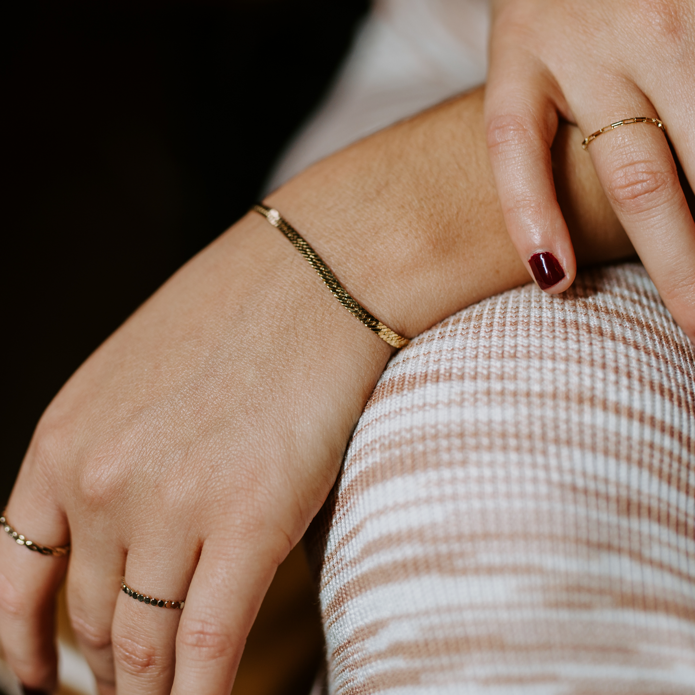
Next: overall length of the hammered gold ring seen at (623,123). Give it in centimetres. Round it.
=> 2 centimetres
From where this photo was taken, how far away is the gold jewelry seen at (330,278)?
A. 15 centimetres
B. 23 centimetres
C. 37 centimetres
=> B
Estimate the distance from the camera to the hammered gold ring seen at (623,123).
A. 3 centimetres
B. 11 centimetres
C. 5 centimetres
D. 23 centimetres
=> D
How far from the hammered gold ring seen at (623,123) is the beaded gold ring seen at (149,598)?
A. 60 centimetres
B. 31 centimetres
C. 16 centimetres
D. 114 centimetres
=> C
